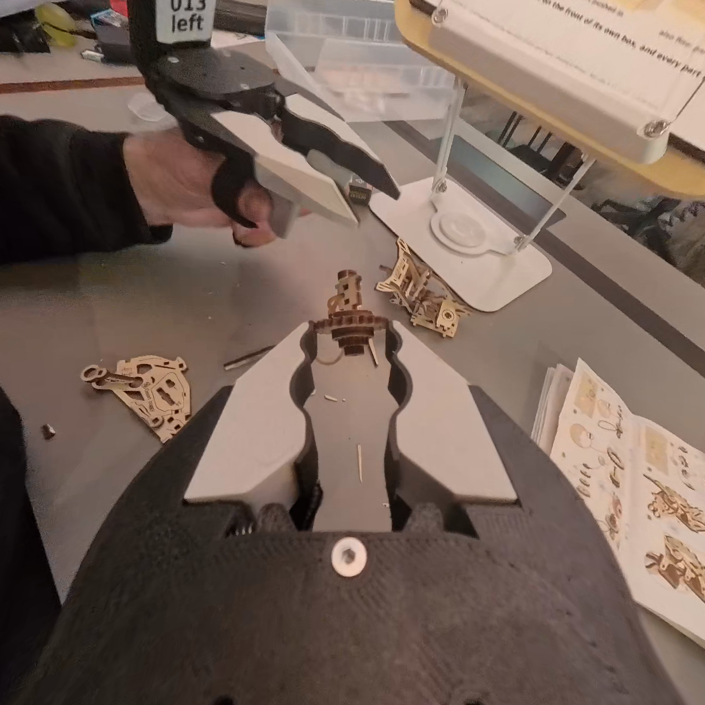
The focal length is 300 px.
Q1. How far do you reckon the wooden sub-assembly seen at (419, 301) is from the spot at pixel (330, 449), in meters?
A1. 0.159 m

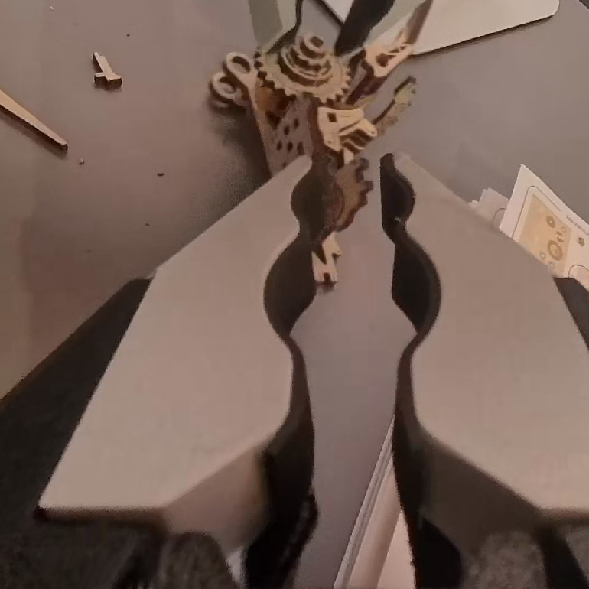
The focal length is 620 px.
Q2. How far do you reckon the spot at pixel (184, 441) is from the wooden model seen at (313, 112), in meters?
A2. 0.145 m

